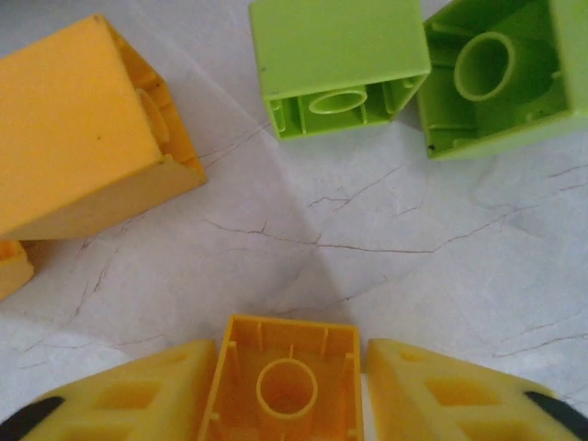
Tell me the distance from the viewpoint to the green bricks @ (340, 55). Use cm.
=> About 6.5 centimetres.
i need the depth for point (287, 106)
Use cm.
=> Roughly 8.9 centimetres.
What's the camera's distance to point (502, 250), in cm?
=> Point (502, 250) sits about 9.3 centimetres away.
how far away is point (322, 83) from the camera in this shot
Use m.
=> I'd estimate 0.065 metres.
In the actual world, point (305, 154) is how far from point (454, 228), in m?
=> Around 0.044 metres.
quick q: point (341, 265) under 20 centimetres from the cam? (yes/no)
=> yes
